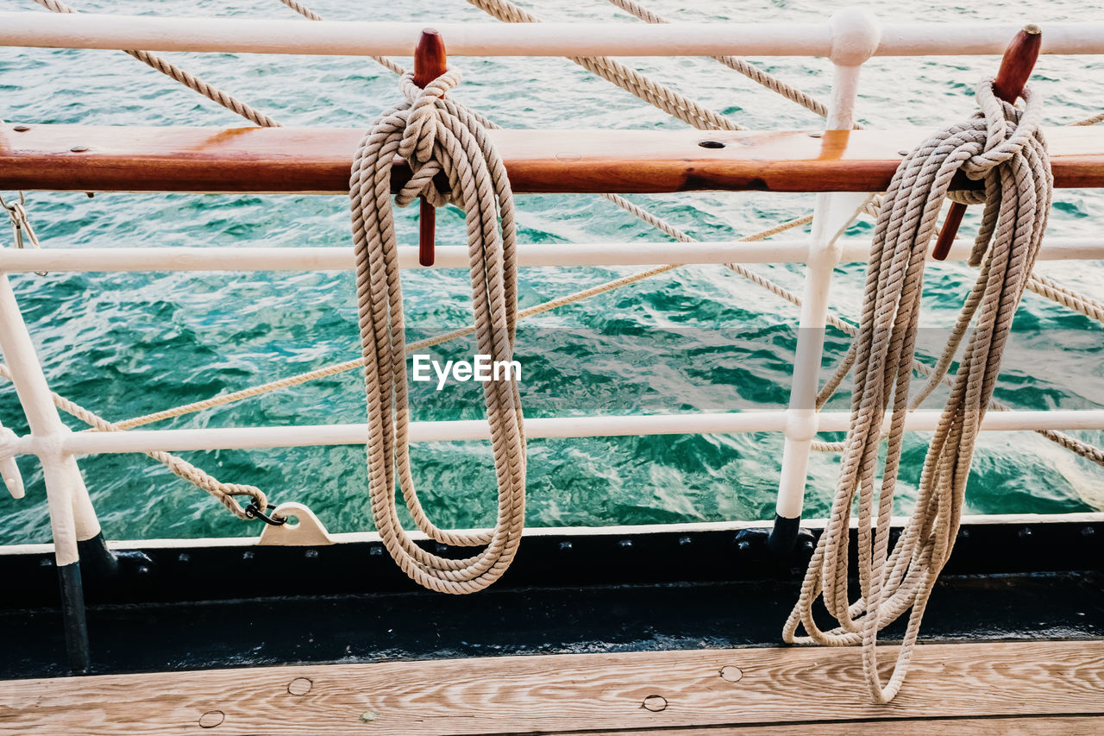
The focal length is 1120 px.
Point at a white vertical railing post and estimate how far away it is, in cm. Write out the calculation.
Pixel: (818, 278)
Opposite edges: (783, 551), (858, 12)
Size in the image = √((858 - 783)² + (551 - 12)²) = 544 px
Real size ≈ 102.2 cm
Depth = focal length × real size / size in the image = 1120 × 102.2 / 544 = 210.4 cm
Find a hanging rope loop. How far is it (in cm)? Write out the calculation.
Pixel: (889, 376)
Opposite edges: (871, 694), (990, 79)
Size in the image = √((990 - 871)² + (694 - 79)²) = 626 px
Real size ≈ 99.4 cm
Depth = focal length × real size / size in the image = 1120 × 99.4 / 626 = 177.8 cm
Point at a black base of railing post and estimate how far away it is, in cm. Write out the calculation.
Pixel: (74, 618)
Opposite edges: (69, 565), (81, 673)
Size in the image = √((81 - 69)² + (673 - 565)²) = 109 px
Real size ≈ 21.4 cm
Depth = focal length × real size / size in the image = 1120 × 21.4 / 109 = 219.9 cm
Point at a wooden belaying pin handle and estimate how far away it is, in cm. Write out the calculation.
Pixel: (421, 78)
Opposite edges: (425, 264), (429, 28)
Size in the image = √((429 - 425)² + (264 - 28)²) = 236 px
Real size ≈ 33.6 cm
Depth = focal length × real size / size in the image = 1120 × 33.6 / 236 = 159.5 cm
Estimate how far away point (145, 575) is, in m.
2.367
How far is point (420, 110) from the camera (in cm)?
156.1
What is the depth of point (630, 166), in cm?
166.9
